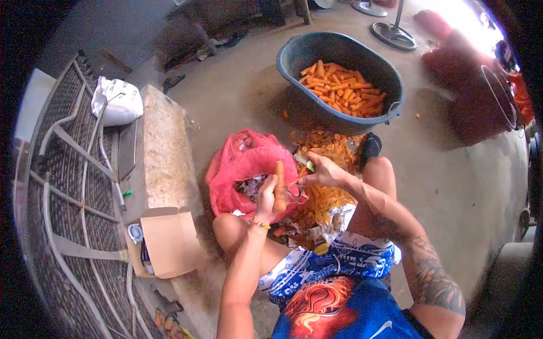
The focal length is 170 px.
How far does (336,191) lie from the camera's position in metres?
0.772

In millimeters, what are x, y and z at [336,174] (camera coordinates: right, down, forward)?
(152, -9, 433)

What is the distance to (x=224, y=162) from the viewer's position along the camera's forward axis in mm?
767

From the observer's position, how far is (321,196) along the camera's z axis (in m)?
0.751

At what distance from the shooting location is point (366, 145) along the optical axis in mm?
854

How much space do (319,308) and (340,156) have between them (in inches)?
29.59

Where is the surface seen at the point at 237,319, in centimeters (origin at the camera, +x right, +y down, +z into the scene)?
(-8.9, 30.8, 27.5)

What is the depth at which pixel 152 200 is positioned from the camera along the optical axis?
0.651m

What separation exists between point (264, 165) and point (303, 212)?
0.960 feet

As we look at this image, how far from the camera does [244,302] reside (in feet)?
1.060

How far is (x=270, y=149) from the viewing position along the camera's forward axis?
2.443 ft

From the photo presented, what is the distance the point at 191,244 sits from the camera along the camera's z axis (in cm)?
69.9

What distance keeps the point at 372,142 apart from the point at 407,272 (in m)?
0.763

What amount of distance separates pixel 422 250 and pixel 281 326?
0.342 m

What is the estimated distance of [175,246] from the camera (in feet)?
2.136

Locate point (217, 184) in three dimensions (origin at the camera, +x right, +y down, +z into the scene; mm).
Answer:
(-272, 32, 747)
